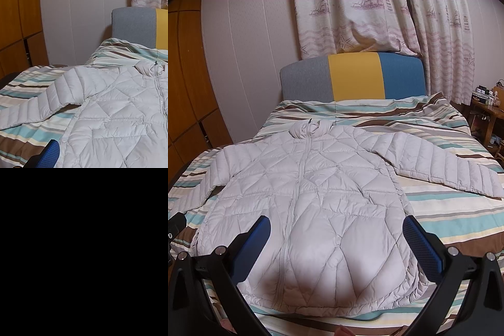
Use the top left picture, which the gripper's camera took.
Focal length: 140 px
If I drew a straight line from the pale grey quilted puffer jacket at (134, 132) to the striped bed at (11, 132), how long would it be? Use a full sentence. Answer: distance from the pale grey quilted puffer jacket at (134, 132) to the striped bed at (11, 132) is roughly 380mm
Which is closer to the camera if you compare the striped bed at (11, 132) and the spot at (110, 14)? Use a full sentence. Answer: Of the two, the striped bed at (11, 132) and the spot at (110, 14), the one nearest the camera is the striped bed at (11, 132).
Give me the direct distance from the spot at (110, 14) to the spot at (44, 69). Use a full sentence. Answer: The estimated distance from the spot at (44, 69) to the spot at (110, 14) is 976mm.
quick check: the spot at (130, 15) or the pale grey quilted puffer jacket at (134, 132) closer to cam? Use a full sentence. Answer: Weighing the spot at (130, 15) against the pale grey quilted puffer jacket at (134, 132) for camera distance, the nearer is the pale grey quilted puffer jacket at (134, 132).
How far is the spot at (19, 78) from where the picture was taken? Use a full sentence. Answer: From the viewpoint of this photo, the spot at (19, 78) is 741mm away.
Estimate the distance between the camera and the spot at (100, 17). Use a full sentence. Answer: From where the picture was taken, the spot at (100, 17) is about 1390mm away.
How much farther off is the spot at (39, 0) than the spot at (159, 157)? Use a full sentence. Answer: Relative to the spot at (159, 157), the spot at (39, 0) is further back by 1260mm.
